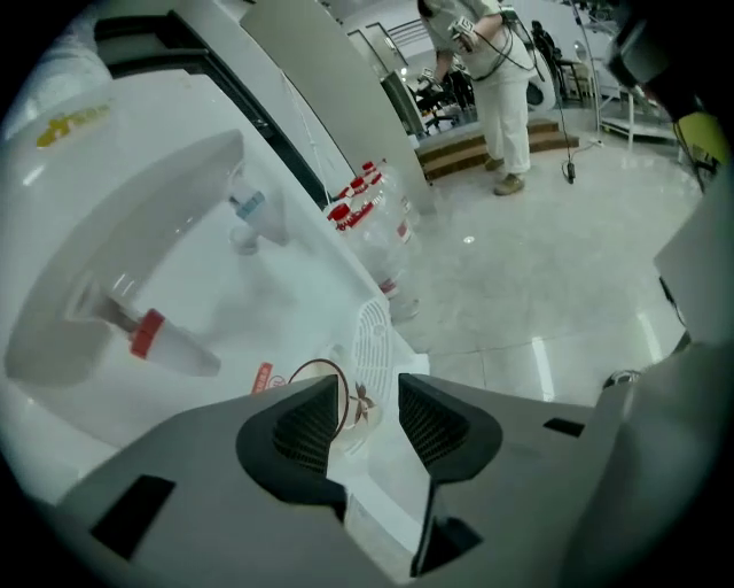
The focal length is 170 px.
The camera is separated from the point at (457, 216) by 110 centimetres.
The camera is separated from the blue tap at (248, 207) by 11 centimetres.
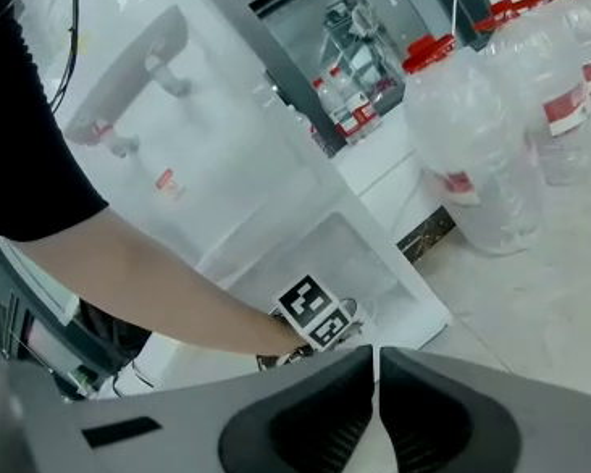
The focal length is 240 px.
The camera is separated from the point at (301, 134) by 32 centimetres.
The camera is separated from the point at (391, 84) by 106 centimetres.
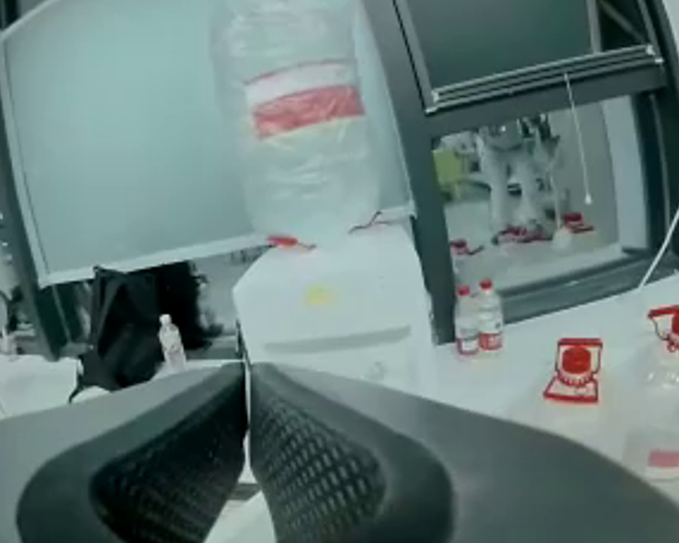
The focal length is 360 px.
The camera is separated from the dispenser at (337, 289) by 61 centimetres.
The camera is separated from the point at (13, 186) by 126 centimetres.
